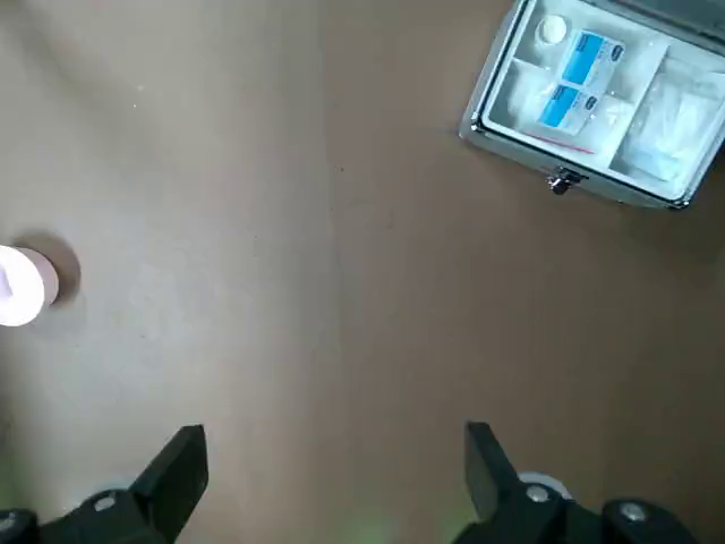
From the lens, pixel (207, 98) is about 59.5 cm away.
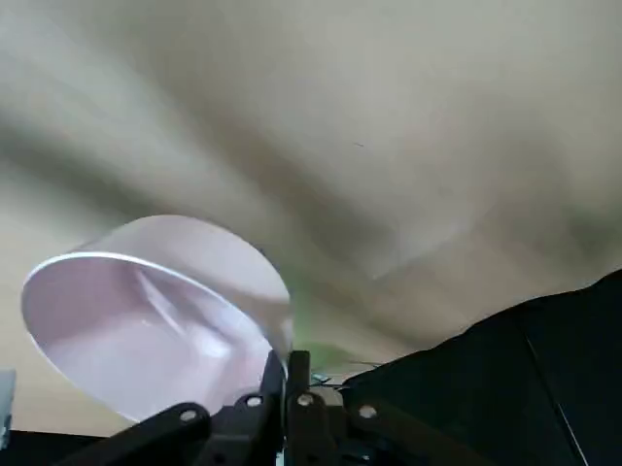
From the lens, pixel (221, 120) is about 35.8 cm away.
